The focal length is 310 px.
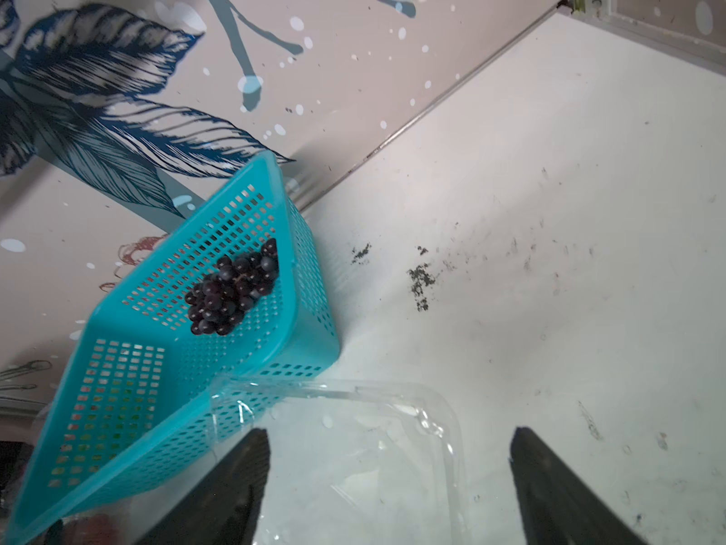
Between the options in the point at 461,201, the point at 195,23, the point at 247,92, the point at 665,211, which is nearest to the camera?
the point at 665,211

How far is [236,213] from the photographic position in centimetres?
40.6

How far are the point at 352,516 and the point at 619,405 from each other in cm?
20.0

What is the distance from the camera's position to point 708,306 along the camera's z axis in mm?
164

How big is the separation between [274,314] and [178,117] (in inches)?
10.26

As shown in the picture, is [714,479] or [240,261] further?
[240,261]

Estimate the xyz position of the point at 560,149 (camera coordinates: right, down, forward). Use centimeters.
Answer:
(18.3, -10.6, 26.6)

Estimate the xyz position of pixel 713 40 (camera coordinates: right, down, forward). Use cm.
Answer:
(34.2, -21.1, 26.5)

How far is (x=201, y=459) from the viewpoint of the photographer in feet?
1.166

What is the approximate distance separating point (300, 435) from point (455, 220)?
0.803ft

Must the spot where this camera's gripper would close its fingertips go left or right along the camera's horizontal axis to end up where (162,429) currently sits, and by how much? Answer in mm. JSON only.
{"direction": "left", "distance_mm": 154}

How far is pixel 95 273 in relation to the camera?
53.5 centimetres

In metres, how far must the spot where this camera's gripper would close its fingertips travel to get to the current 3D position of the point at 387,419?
0.170

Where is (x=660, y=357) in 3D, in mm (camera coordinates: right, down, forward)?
(179, 48, 168)

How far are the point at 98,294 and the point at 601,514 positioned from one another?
70.9cm

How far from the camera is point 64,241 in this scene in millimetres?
489

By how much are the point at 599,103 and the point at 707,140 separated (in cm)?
9.0

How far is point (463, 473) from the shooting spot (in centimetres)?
20.5

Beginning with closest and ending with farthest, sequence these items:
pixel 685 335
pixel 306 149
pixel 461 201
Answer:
pixel 685 335 → pixel 461 201 → pixel 306 149

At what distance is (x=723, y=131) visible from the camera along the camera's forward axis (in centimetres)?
19.6

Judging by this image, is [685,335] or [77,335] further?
[77,335]

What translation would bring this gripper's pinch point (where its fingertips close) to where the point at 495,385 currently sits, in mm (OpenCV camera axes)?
(88, 27, 120)

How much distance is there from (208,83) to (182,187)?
0.483ft

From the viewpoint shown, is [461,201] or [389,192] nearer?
[461,201]

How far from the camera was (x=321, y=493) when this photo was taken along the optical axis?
0.848 ft

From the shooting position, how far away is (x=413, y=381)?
0.831 feet

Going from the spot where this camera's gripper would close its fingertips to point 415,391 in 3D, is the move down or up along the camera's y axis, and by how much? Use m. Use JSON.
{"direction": "down", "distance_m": 0.041}
